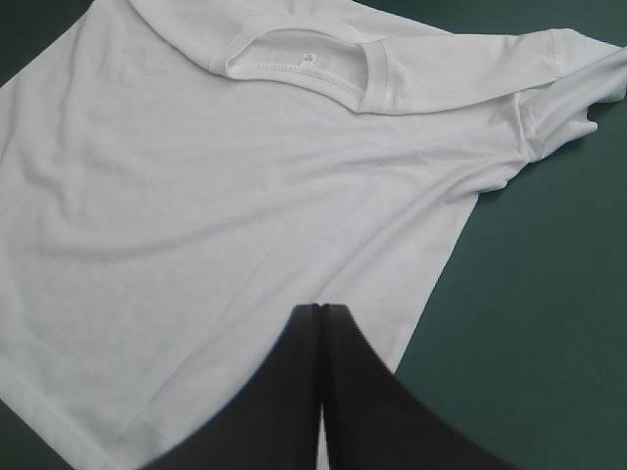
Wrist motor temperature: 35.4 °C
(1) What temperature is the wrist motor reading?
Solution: The wrist motor is reading 35.4 °C.
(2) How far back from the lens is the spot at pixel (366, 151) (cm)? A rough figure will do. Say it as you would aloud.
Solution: Forty-six centimetres.
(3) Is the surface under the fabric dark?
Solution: Yes, it's dark.
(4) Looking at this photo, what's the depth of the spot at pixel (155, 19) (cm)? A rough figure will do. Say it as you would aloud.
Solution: Fifty-seven centimetres.
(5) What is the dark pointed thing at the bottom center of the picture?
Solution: Part of the gripper
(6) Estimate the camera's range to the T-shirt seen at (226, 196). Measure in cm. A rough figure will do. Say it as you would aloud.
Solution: Forty-six centimetres.
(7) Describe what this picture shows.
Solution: A white T-shirt lies wrinkled and partly folded on a dark green surface, with a dark pointed gripper part in the foreground.
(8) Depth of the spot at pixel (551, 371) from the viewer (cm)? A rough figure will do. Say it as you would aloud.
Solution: Thirty-six centimetres.
